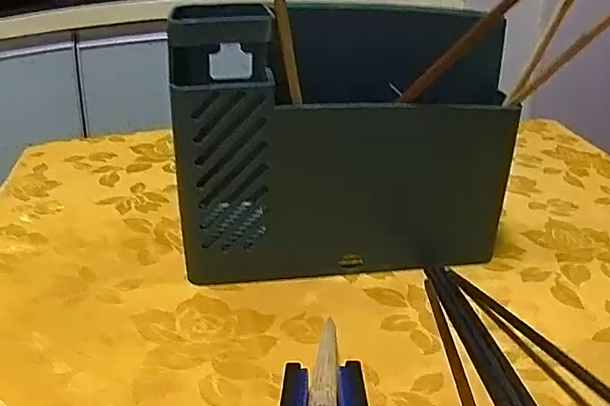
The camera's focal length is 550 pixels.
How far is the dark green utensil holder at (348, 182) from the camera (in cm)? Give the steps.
True size ≈ 16.7 cm
Edge pixels: (337, 5), (358, 271)
Size in pixels = sqrt((358 - 337)^2 + (271 - 5)^2) = 267 px
Distance from the camera = focal length * true size / size in pixels = 550 * 16.7 / 267 = 34.4 cm
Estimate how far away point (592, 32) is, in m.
0.28
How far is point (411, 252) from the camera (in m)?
0.35
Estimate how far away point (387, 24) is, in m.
0.31
